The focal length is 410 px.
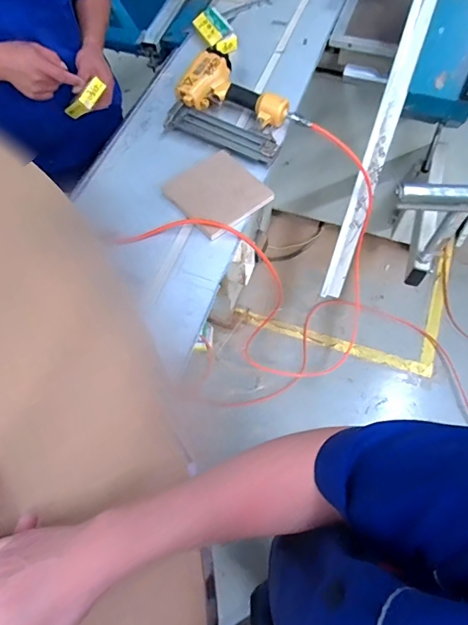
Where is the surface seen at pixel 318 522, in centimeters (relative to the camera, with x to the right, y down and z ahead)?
(7.2, 17.8, 34.5)

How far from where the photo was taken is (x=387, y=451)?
0.969 feet

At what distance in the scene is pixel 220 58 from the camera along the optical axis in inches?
37.18

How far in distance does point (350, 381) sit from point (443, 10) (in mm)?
1096

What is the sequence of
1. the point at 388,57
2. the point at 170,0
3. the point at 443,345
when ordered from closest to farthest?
the point at 388,57 → the point at 170,0 → the point at 443,345

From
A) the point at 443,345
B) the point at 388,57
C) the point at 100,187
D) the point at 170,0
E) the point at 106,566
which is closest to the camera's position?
the point at 106,566

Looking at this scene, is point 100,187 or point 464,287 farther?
point 464,287

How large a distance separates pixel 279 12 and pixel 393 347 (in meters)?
1.197

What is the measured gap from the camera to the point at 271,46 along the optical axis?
3.554 feet

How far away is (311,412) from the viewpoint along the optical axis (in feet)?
4.882

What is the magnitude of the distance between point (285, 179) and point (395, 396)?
0.969 meters

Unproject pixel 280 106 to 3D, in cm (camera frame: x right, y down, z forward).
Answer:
(10.3, -45.6, 89.8)

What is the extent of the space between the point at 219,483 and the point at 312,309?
1.355 meters

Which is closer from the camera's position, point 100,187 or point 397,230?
point 100,187

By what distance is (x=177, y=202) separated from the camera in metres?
0.829

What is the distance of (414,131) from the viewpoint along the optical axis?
120.8 cm

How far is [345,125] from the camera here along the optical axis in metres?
1.354

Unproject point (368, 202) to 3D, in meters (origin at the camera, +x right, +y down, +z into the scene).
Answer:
(0.349, -0.284, 1.051)

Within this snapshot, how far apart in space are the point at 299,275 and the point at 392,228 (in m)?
0.416

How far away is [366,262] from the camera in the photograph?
5.562ft

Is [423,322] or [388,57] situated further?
[423,322]

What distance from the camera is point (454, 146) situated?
124.3 cm

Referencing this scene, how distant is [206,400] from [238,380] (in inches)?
5.67
